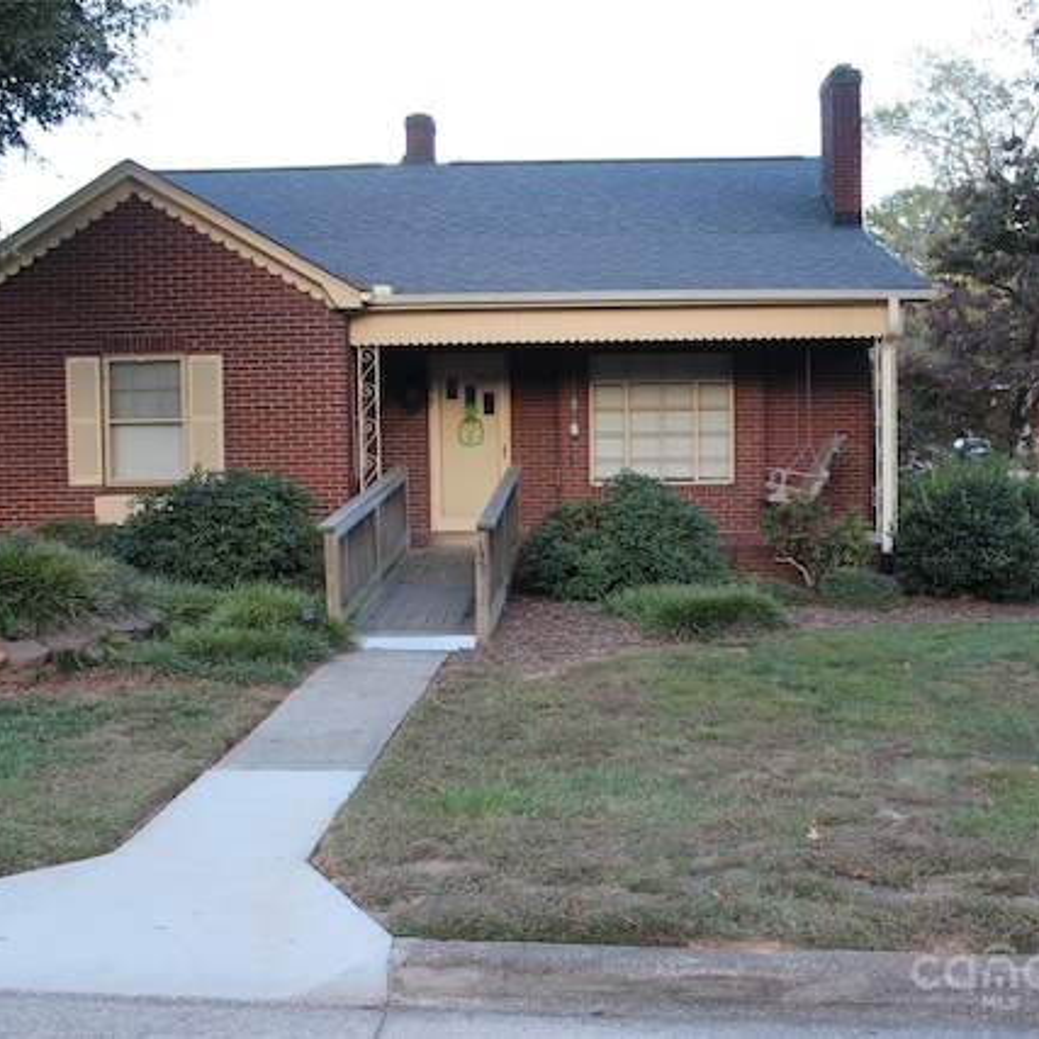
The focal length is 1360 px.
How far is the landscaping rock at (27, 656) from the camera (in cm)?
923.4
